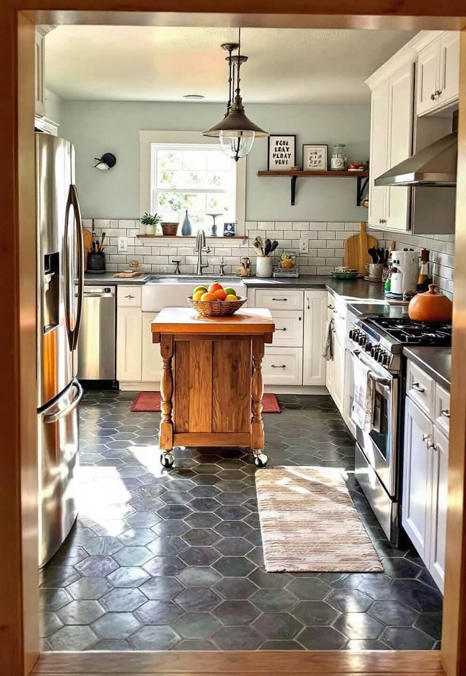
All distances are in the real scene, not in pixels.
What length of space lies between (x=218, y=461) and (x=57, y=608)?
209 centimetres

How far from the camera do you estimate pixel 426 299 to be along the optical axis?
176 inches

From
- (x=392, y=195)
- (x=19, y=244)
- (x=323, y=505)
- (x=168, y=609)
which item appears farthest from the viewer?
(x=392, y=195)

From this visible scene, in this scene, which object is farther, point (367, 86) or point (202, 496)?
point (367, 86)

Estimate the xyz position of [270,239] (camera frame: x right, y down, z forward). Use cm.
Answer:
(36, -94, 768)

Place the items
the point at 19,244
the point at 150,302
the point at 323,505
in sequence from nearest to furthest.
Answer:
1. the point at 19,244
2. the point at 323,505
3. the point at 150,302

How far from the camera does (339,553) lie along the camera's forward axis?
3.71m

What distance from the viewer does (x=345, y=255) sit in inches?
299

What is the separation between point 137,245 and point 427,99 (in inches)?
145

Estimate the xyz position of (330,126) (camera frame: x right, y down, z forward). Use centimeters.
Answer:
(91, -197, 750)

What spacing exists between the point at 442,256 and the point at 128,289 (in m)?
2.83

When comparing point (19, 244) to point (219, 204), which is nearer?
point (19, 244)

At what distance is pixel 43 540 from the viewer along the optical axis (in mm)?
3508

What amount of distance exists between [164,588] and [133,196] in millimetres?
4975

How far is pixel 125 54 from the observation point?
17.6ft

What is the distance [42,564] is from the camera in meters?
3.49

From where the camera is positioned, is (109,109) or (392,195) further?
(109,109)

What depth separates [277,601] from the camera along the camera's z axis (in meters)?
3.24

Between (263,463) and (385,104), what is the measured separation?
2.68 metres

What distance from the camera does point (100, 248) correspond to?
25.1 ft

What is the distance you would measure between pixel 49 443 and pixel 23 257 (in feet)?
5.81

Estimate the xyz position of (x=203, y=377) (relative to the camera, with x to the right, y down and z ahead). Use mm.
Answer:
(-186, 251, 5102)

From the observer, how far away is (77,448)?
4.13 metres
